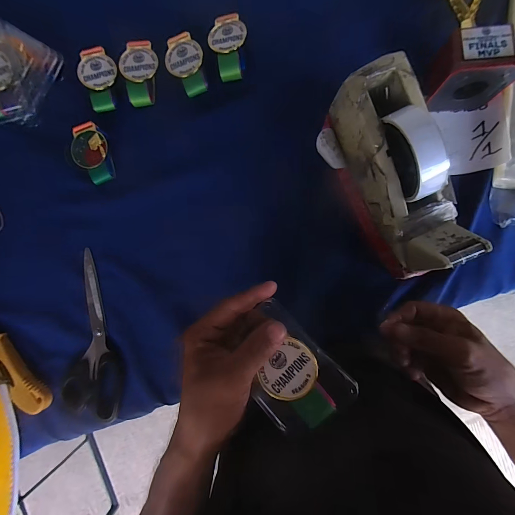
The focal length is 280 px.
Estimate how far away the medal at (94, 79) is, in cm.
37.2
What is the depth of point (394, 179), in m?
0.251
